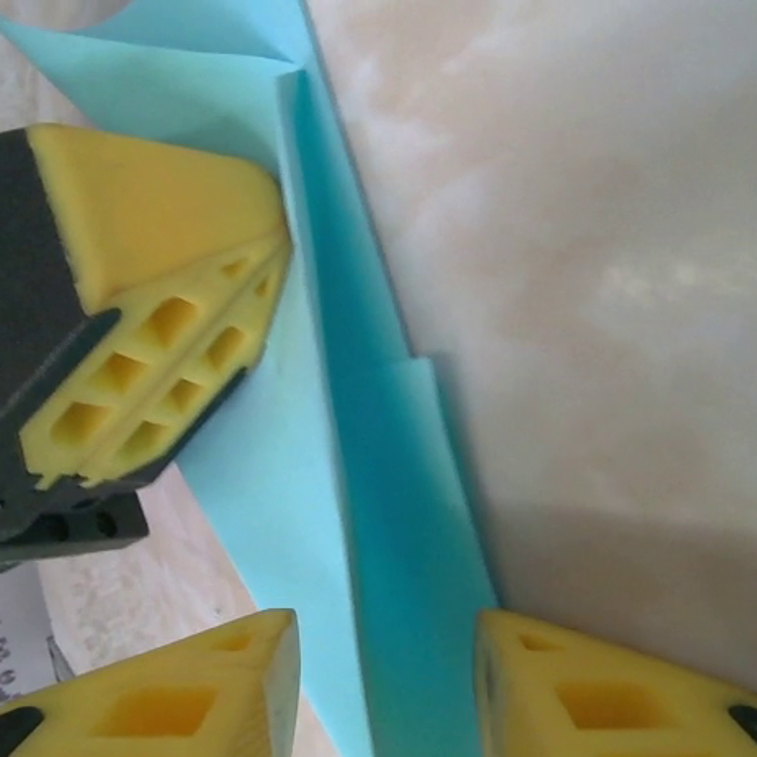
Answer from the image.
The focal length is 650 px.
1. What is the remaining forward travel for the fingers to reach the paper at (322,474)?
39 mm.
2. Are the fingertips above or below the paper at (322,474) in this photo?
Below.
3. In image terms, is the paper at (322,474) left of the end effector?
Yep.
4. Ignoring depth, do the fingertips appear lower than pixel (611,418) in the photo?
Yep.
